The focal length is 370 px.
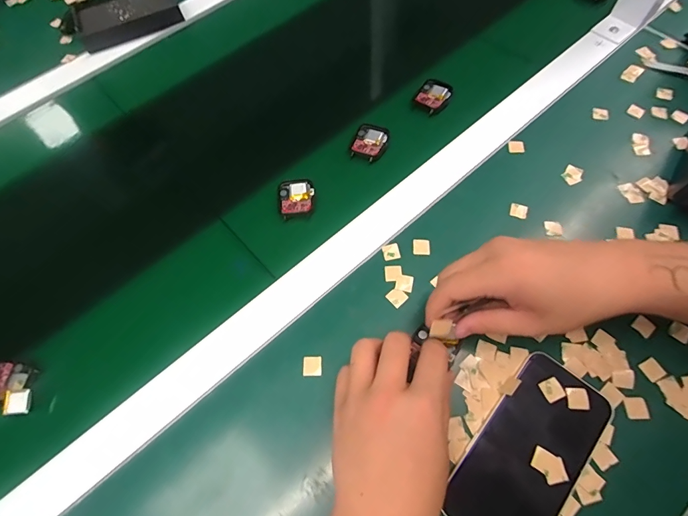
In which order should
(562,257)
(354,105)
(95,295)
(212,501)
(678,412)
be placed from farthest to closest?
(354,105), (95,295), (212,501), (678,412), (562,257)

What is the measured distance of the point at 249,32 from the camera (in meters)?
0.69

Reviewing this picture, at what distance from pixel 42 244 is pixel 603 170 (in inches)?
41.03

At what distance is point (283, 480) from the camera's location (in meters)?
0.43

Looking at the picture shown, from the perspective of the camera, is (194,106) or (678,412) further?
(194,106)

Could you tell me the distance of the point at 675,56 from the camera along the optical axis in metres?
0.45

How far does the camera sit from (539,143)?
1.334 feet

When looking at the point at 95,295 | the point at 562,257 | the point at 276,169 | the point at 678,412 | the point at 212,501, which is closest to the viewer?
the point at 562,257

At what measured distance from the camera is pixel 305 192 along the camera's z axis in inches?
15.31

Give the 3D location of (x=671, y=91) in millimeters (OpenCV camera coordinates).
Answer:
(377, -192, 428)

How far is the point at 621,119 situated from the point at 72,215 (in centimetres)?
106.5

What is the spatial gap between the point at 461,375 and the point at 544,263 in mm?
115

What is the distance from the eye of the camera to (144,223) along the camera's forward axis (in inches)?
39.66

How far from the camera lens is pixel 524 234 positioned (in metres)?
0.36

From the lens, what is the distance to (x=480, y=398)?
0.983ft

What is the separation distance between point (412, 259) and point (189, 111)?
0.88 meters

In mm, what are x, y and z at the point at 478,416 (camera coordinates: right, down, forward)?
(106, 125, 295)

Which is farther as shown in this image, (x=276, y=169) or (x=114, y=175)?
(x=276, y=169)

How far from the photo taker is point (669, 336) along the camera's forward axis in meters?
0.32

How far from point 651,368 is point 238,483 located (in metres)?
0.41

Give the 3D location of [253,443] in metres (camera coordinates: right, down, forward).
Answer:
(-0.106, 0.219, 0.441)

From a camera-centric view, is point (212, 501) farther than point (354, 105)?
No

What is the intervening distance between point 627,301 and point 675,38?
1.419 feet
